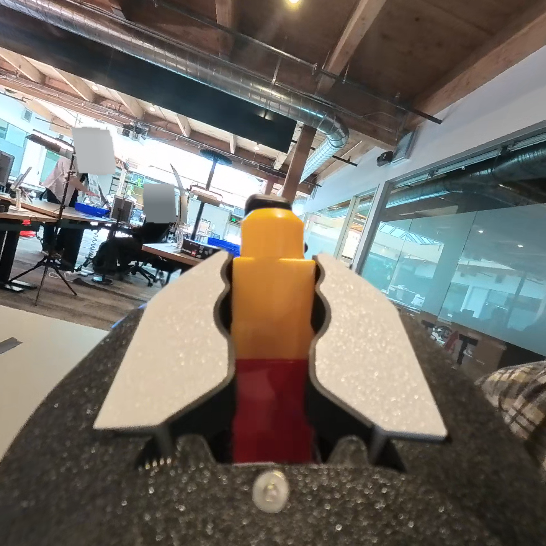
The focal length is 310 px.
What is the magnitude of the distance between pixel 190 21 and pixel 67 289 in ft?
10.91

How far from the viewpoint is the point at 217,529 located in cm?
4.4

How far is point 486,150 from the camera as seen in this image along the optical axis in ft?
8.64

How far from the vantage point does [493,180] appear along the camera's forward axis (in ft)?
8.46

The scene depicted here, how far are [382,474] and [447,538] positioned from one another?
0.036 feet

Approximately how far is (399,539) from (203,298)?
0.241 ft

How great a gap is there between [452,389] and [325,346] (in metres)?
0.03

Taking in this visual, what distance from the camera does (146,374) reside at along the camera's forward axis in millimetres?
72

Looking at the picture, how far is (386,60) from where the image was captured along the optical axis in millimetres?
3422

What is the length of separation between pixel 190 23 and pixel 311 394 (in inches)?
186.67

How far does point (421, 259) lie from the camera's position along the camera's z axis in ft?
10.40

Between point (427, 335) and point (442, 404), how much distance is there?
0.072ft

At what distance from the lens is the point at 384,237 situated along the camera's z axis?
157.84 inches

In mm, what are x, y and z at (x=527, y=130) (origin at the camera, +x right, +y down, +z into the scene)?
(1832, -1012, 2229)

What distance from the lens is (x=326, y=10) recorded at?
3.06m

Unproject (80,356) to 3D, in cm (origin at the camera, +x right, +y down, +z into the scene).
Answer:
(-34.5, 15.2, 55.2)

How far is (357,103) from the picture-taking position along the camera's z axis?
4.02 metres

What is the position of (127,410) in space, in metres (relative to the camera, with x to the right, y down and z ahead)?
(-0.030, 0.029, 0.064)
